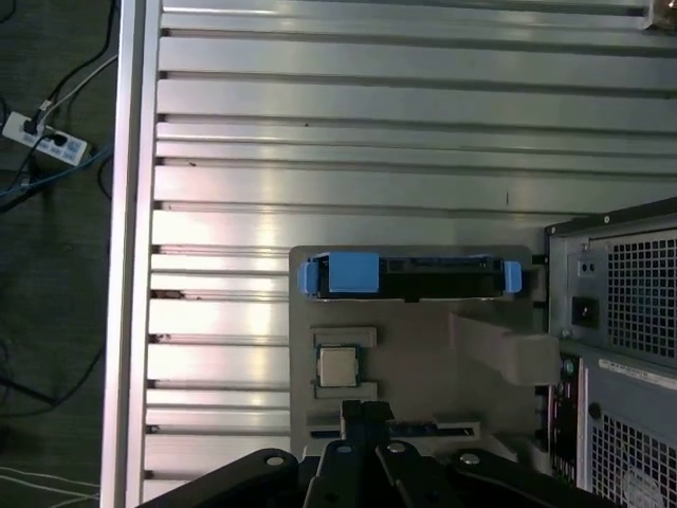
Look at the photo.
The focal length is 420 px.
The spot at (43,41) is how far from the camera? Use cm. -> 122.7 centimeters
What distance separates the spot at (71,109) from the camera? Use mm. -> 1218 millimeters
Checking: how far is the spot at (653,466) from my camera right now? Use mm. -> 251 millimeters
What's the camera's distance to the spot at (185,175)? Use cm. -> 37.9 centimeters
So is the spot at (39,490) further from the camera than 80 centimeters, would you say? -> yes
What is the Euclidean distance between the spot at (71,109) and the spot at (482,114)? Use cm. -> 127.0 centimeters
